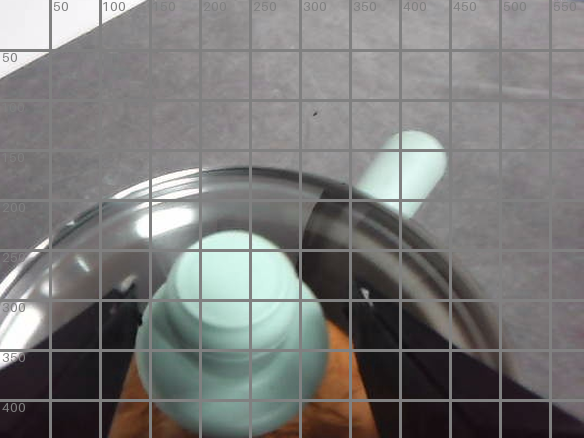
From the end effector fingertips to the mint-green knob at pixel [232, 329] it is 2 cm.
